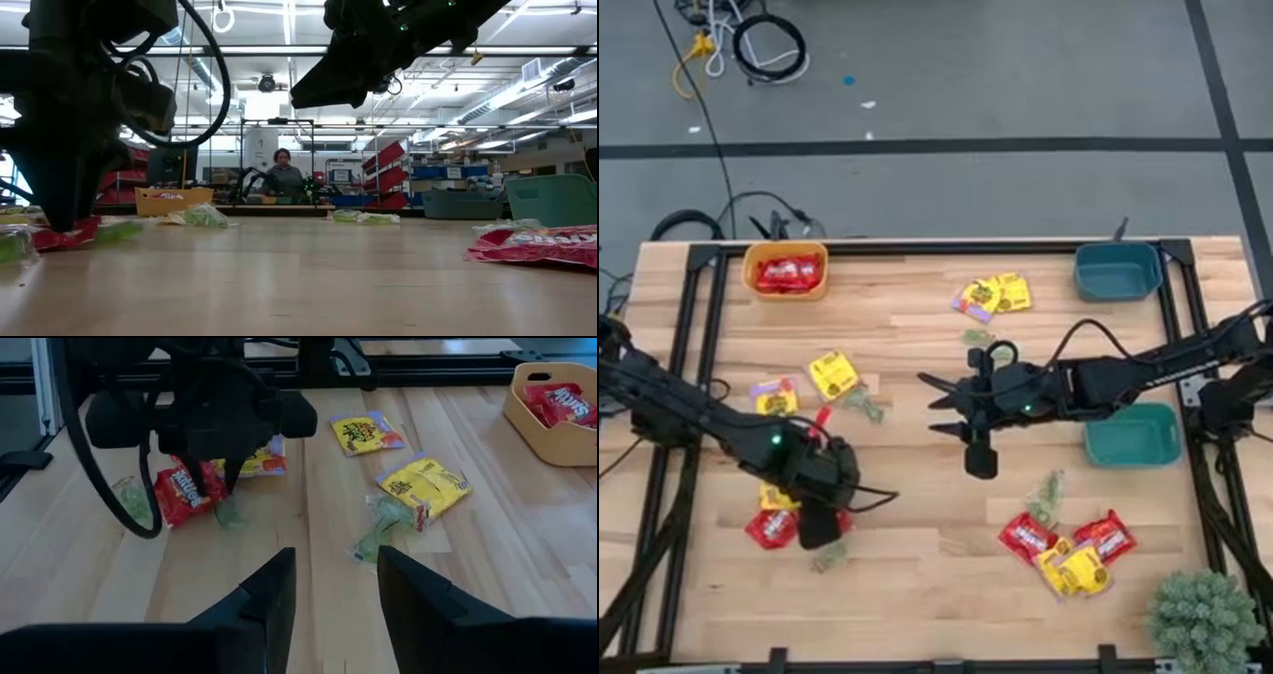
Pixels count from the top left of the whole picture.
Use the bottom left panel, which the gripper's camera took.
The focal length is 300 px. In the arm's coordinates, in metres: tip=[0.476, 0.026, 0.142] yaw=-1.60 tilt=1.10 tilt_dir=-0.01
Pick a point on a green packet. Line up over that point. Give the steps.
Green packet: pixel (382, 528)
Going straight down, the gripper lands at: (321, 671)
Error right in the image ≈ 0.062 m
Error up in the image ≈ 0.116 m
Image right, in the arm's axes = (cos(yaw), sin(yaw)) = (cos(-1.60), sin(-1.60)) = (-0.029, -1.000)
Image up, in the arm's axes = (-sin(yaw), cos(yaw)) = (1.000, -0.029)
Move = error right × image right + error up × image up = 0.062 × (-0.029, -1.000) + 0.116 × (1.000, -0.029) = (0.114, -0.065) m
New position = tip + move = (0.476, 0.026) + (0.114, -0.065) = (0.590, -0.039) m
Distance to move = √(0.114² + (-0.065)²) = 0.131 m
Lined up before the move (within 0.02 m)? 0.131 ≥ 0.02, so no
